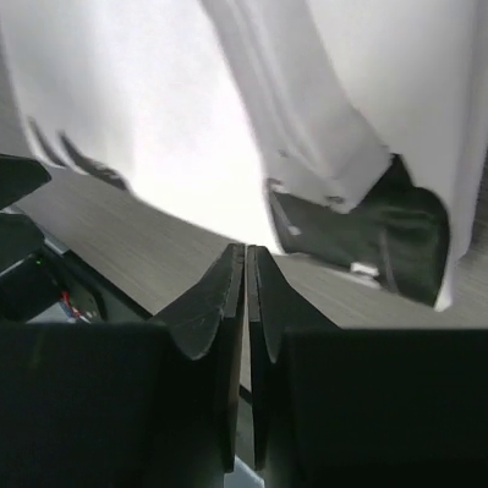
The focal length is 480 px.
Along the direction of approach, how far does the white cloth at [116, 62] lie ahead of the tips (centimeters)? Tell me briefly. Answer: 7.8 centimetres.
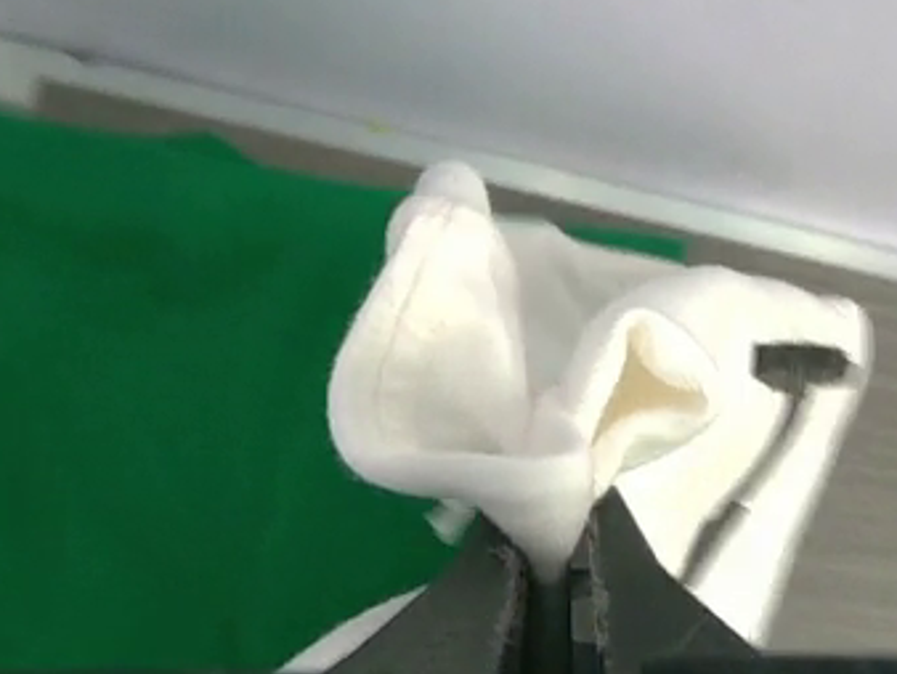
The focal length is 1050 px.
Along the direction of approach, how far does the white cloth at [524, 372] lie ahead of the tips (centimeters)? Tell me briefly. Answer: 1.4 centimetres.
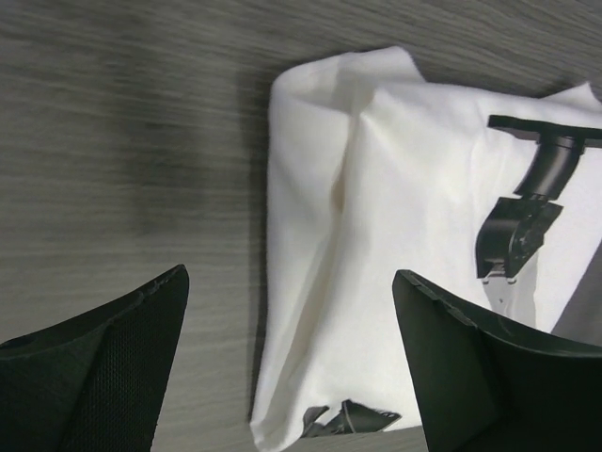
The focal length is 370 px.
Along the direction of approach, how far does the white cloth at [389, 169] lie ahead of the tips (centimeters)? Tell me briefly. Answer: 4.9 centimetres.
